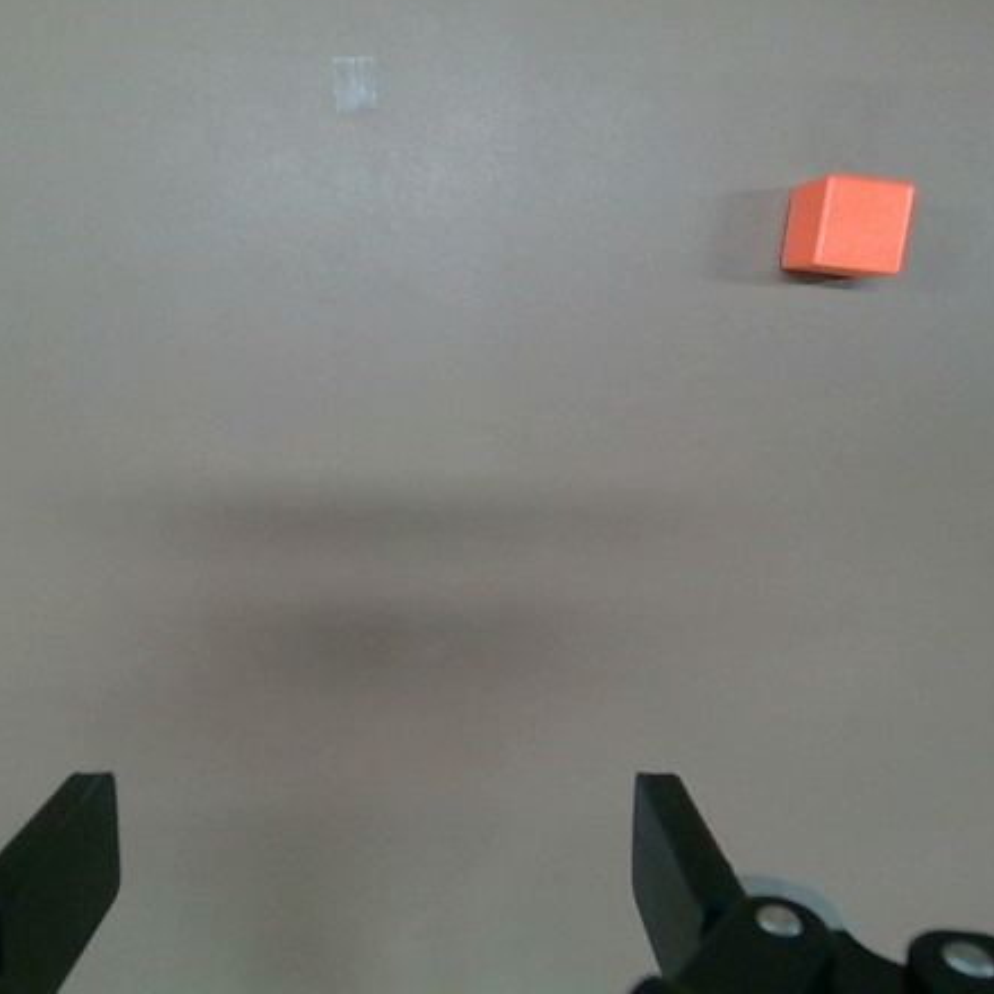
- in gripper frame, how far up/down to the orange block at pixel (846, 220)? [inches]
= 6.6 up
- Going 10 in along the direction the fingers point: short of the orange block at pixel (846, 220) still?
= yes
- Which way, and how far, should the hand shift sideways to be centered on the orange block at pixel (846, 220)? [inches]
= 9.3 to the right
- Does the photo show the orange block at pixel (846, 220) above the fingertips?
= yes
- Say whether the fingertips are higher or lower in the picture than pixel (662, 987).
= higher
